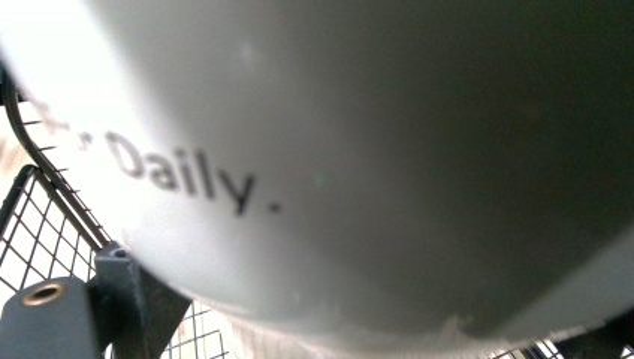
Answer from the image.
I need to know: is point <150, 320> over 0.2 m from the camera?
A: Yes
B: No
B
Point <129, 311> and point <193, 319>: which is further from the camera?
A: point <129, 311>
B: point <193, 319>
B
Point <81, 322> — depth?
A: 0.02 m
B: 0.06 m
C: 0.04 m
B
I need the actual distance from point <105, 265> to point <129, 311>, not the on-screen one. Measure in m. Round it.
0.01 m
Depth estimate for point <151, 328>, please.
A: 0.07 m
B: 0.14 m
A
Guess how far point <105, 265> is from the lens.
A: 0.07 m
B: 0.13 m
A
